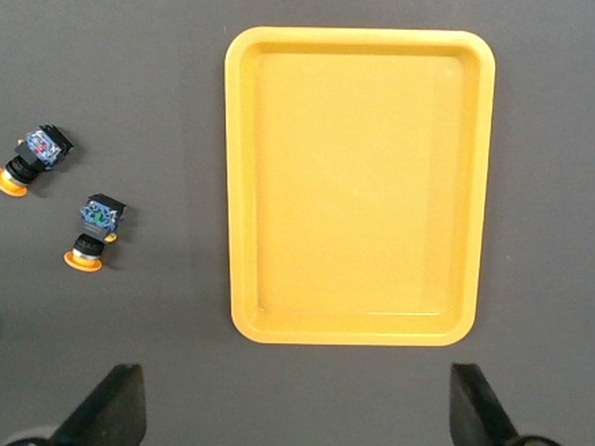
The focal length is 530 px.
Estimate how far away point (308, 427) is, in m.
0.63
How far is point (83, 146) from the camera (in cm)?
56.3
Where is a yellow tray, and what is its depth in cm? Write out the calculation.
Pixel: (359, 183)
Edge pixels: (356, 343), (360, 30)
Span in pixels = sqrt((360 - 356)**2 + (343 - 30)**2) = 313 px
True span ~ 33.1 cm
Distance from the camera = focal length * true span / span in pixels = 530 * 33.1 / 313 = 56.0 cm
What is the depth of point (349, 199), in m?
0.57
